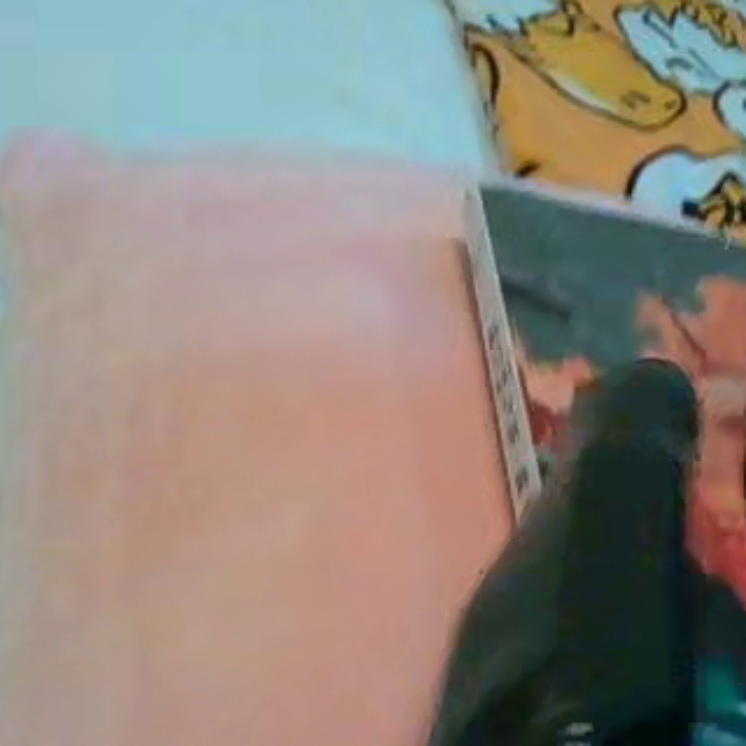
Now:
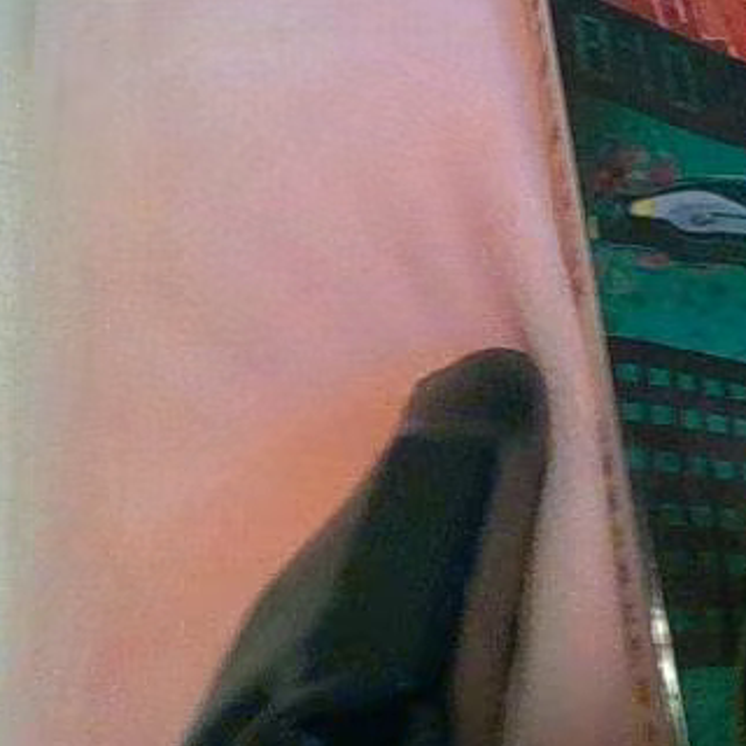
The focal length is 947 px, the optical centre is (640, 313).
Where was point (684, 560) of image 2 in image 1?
out of view
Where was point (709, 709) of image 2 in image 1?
out of view
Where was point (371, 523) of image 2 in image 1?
on the gripper
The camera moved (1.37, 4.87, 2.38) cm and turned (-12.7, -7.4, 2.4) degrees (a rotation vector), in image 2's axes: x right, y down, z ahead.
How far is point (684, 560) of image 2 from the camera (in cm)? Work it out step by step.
Same point in image 1: out of view, so can't triangulate
Estimated depth ~ 9.0 cm
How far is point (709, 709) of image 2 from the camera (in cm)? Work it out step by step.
Same point in image 1: out of view, so can't triangulate
Estimated depth ~ 8.2 cm
